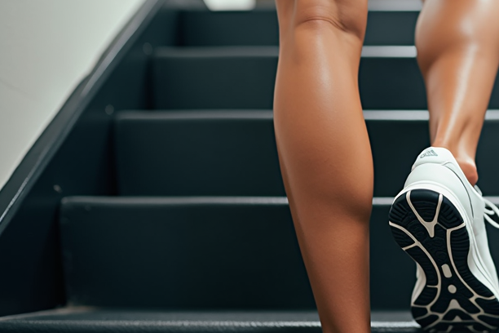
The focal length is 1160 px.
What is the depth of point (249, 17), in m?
2.239
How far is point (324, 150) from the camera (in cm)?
117.2
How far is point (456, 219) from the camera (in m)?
1.163
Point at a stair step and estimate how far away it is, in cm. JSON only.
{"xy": [404, 139], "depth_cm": 166.0}
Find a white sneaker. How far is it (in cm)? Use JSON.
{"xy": [448, 247], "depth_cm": 117.5}
